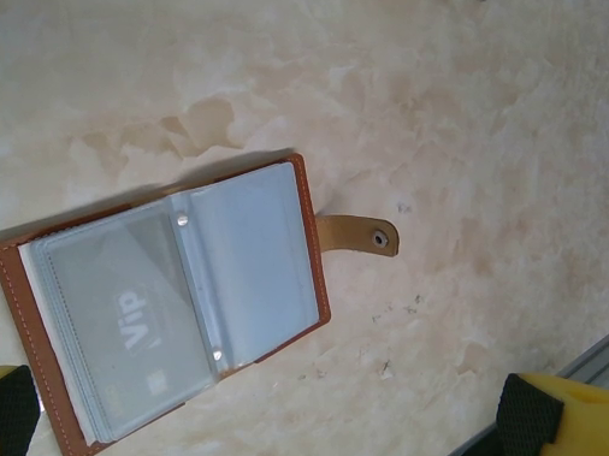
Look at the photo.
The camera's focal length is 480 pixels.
Please identify which of the grey credit card seen at (128, 314) and the brown card holder seen at (248, 252) is closest to the gripper fingertips.
The grey credit card.
